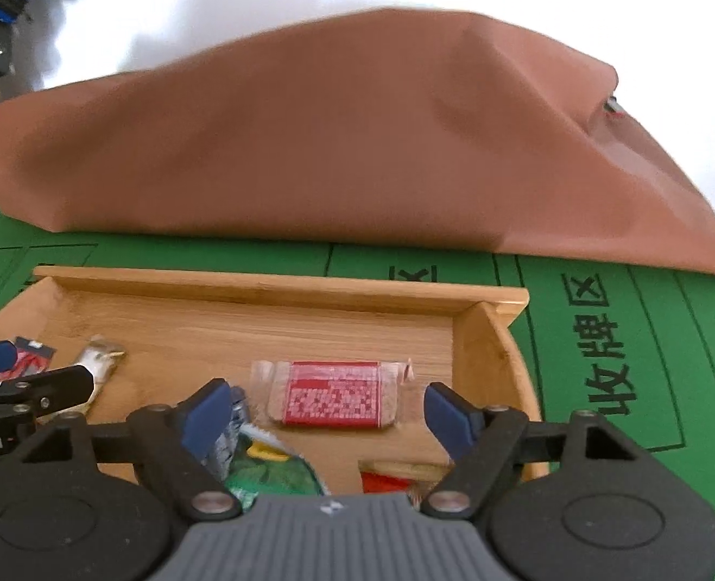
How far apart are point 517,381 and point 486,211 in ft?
0.453

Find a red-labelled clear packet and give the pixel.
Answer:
(333,393)

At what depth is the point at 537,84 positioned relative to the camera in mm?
287

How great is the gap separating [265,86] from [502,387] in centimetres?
28.9

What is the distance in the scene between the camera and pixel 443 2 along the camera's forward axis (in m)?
0.555

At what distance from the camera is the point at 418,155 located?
289 mm

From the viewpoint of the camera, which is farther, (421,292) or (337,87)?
(337,87)

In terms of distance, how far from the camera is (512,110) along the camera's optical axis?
0.277m

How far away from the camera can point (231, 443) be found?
166mm

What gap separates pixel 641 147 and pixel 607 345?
0.309 m

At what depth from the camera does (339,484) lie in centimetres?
17.0

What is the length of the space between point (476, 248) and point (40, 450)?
268 mm

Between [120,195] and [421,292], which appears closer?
[421,292]

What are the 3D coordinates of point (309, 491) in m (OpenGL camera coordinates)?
(-0.018, -0.080, -0.145)

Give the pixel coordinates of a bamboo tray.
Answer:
[284, 290]

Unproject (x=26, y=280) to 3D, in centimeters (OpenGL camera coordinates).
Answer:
(-32.8, 1.0, -30.5)

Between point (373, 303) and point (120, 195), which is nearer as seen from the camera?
point (373, 303)

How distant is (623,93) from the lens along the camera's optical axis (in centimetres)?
59.5

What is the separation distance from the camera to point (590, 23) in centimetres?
51.6
